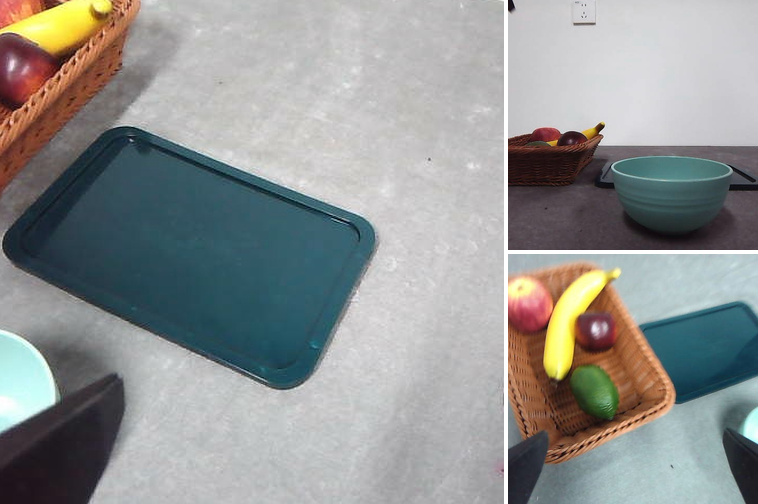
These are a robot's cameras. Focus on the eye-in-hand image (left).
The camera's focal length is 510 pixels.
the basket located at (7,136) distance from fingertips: 38 centimeters
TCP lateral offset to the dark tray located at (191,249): 10 centimeters left
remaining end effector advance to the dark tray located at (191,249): 29 centimeters
